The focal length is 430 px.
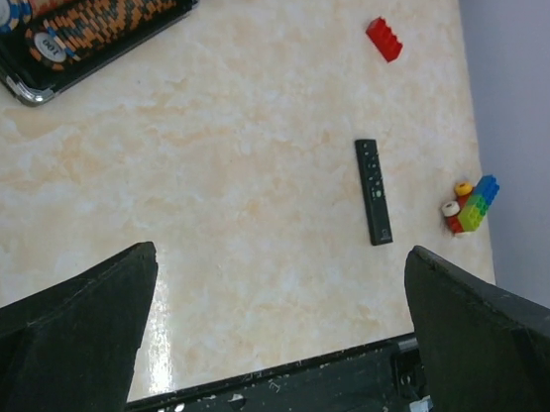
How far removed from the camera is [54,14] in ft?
1.14

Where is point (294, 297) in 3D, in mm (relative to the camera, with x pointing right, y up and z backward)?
(23, -108, -505)

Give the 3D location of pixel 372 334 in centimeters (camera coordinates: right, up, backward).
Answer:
(13.1, -17.3, -57.9)

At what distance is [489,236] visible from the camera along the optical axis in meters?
0.82

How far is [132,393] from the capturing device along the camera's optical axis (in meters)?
0.38

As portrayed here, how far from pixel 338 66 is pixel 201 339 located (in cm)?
41.6

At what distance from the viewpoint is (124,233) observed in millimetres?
394

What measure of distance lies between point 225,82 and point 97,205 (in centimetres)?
20.2

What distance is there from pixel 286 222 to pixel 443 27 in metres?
0.58

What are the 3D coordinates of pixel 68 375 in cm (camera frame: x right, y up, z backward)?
(-4.4, -3.6, -9.0)

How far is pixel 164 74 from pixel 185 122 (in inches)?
2.08

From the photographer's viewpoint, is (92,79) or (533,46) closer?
(92,79)

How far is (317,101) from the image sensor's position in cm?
57.6

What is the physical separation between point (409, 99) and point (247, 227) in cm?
40.4

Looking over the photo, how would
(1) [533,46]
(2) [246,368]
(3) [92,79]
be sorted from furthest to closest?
(1) [533,46] > (2) [246,368] > (3) [92,79]

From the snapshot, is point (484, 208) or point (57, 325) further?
point (484, 208)

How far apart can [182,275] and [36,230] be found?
0.14 meters

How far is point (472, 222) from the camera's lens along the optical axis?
69.7 centimetres

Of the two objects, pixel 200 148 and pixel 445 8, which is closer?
pixel 200 148

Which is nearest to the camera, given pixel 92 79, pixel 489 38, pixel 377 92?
pixel 92 79

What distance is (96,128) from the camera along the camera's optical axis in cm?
39.0

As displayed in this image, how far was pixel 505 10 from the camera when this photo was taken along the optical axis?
0.87 m

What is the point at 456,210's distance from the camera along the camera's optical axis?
71.0 cm
